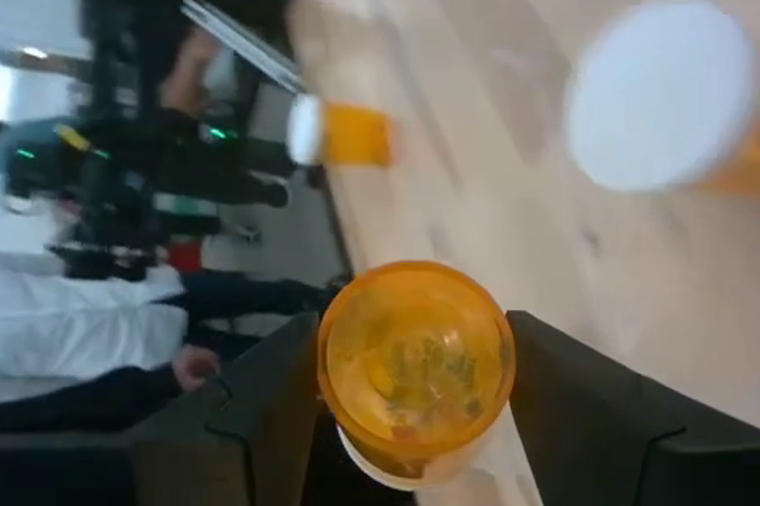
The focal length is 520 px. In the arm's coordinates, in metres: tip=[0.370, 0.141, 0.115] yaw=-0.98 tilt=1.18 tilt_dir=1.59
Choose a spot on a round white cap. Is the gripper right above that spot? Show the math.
Round white cap: pixel (306, 121)
Going straight down, the gripper lands at: (746, 333)
Error right in the image ~ -0.208 m
Error up in the image ~ 0.135 m
Image right, in the arm's axes = (cos(yaw), sin(yaw)) = (cos(-0.98), sin(-0.98)) = (0.557, -0.830)
Image up, in the arm's axes = (-sin(yaw), cos(yaw)) = (0.830, 0.557)
Move = error right * image right + error up * image up = -0.208 * (0.557, -0.830) + 0.135 * (0.830, 0.557) = (-0.004, 0.248) m
Target = tip + move = (0.370, 0.141) + (-0.004, 0.248) = (0.366, 0.389) m
Distance to move = sqrt((-0.004)**2 + 0.248**2) = 0.248 m
Lined up (within 0.02 m)? 0.248 >= 0.02, so no
